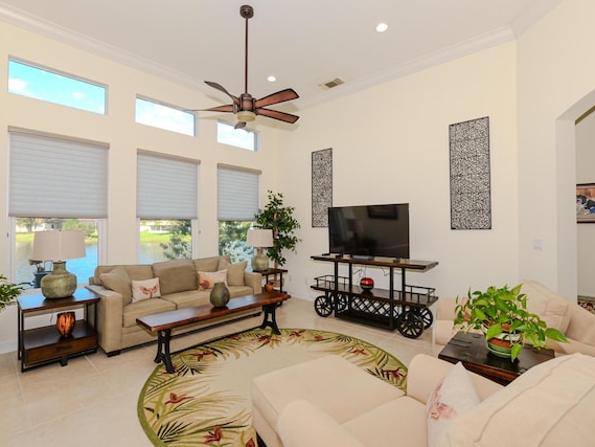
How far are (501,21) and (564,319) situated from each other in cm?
345

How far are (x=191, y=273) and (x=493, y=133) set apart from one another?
4646 millimetres

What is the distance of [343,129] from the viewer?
5.57 meters

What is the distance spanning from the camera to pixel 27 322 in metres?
3.79

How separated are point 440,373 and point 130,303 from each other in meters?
3.67

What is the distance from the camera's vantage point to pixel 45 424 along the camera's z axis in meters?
2.29

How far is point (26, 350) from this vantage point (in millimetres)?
3036

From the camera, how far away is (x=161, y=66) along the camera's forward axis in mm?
4727

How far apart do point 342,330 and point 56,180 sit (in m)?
4.25

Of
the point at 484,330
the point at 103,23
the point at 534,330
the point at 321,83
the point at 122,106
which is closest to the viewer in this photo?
the point at 534,330

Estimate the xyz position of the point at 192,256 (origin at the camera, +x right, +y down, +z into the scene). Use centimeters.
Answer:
(-182, 58, 539)

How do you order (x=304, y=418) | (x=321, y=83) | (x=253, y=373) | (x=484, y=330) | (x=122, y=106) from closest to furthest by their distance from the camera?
(x=304, y=418), (x=484, y=330), (x=253, y=373), (x=122, y=106), (x=321, y=83)

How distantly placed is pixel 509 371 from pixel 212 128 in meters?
5.31

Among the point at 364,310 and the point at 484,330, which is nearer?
the point at 484,330

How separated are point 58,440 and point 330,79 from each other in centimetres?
537

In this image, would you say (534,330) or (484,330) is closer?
(534,330)

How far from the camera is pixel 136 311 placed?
144 inches

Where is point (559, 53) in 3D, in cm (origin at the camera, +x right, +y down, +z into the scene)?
(271, -175, 322)

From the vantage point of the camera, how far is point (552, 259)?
338 centimetres

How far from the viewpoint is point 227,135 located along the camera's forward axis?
589 centimetres

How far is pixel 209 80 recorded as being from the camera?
205 inches

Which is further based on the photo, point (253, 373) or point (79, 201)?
point (79, 201)

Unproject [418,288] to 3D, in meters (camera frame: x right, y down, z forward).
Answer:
(1.75, 0.94, 4.51)
